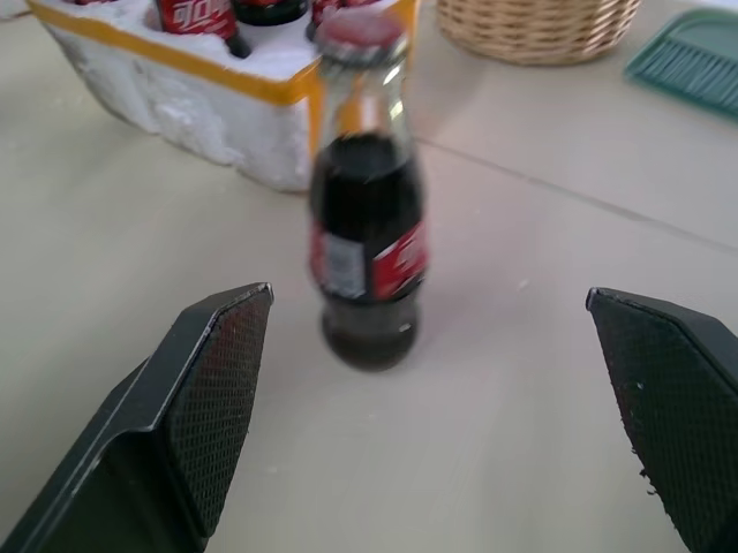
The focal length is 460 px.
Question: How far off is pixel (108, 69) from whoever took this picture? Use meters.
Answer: It's about 0.334 meters away.

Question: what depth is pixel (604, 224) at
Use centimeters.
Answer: 31.9 centimeters from the camera.

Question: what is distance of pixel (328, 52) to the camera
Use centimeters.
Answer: About 13.7 centimeters from the camera.

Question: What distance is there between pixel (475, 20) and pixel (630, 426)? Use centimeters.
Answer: Roughly 42.7 centimeters.

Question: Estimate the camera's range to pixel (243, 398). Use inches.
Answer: 3.3 inches from the camera.

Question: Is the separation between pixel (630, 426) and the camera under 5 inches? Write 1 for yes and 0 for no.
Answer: 1

